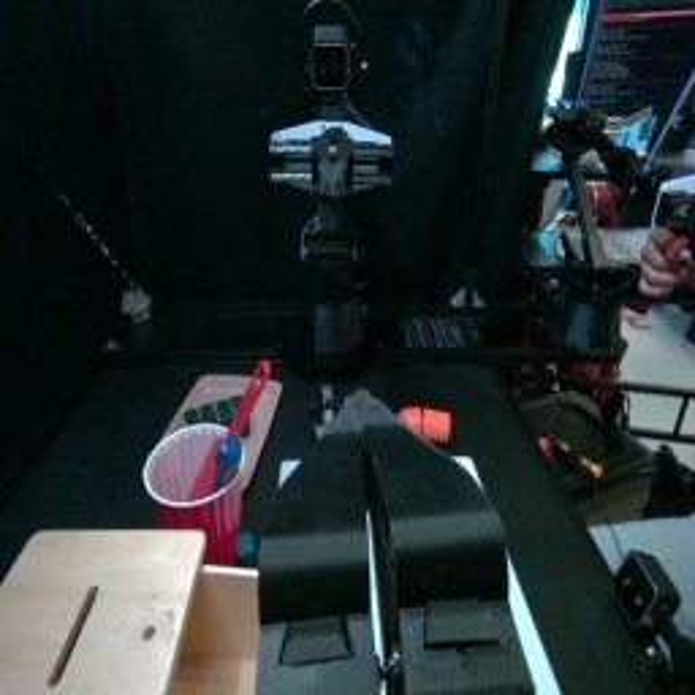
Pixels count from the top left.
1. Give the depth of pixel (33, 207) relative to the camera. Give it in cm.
Roughly 67.4 centimetres.
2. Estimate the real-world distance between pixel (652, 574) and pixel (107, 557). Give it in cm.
Roughly 50.7 centimetres.
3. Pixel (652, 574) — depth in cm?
Roughly 41.9 centimetres.
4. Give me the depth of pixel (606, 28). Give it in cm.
Roughly 112.0 centimetres.
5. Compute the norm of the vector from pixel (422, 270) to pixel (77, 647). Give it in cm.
Roughly 90.5 centimetres.
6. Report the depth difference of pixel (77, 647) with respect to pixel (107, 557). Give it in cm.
Roughly -5.1 centimetres.
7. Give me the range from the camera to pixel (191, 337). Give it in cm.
Roughly 92.0 centimetres.
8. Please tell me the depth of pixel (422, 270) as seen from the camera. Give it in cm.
Roughly 104.7 centimetres.
